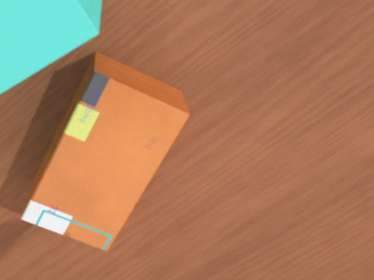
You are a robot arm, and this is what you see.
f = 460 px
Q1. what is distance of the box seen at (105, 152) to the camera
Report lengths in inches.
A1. 8.3in

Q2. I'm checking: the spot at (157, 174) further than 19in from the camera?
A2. No

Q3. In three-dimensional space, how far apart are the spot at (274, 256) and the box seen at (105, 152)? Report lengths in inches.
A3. 5.5in

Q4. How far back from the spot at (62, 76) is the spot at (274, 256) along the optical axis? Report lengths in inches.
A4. 2.9in

